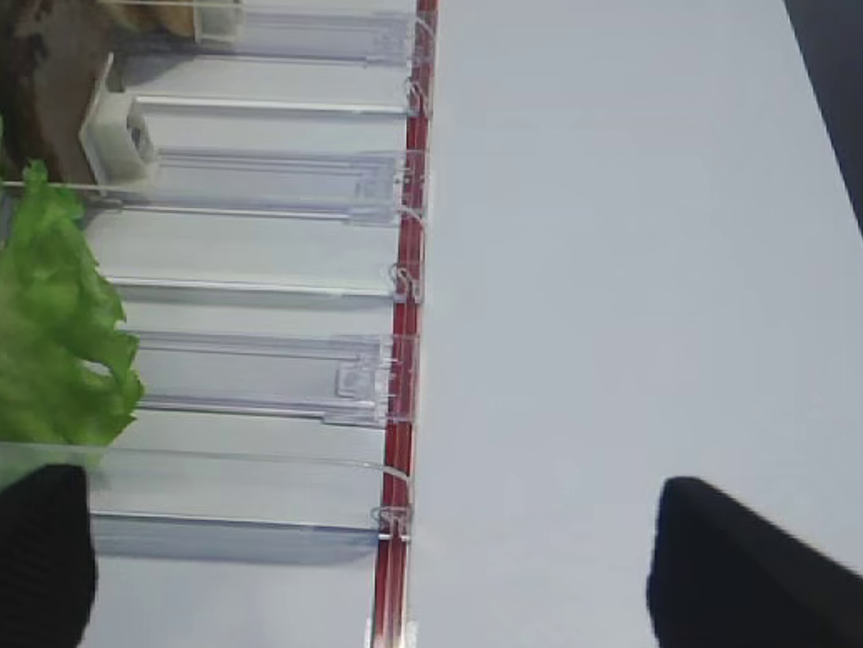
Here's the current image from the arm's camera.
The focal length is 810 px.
In the wrist view, the vertical jog that puts the tool tip in line with the meat patties seen at (32,54) is 5.7 centimeters up.
Looking down the gripper's axis, the fingertips are behind the meat patties seen at (32,54) by 21.8 centimeters.
Compared with the jaws, the lettuce seen at (4,328) is off to the left.
The along-axis distance from the fingertips to the lettuce seen at (4,328) works out to 14.8 centimeters.
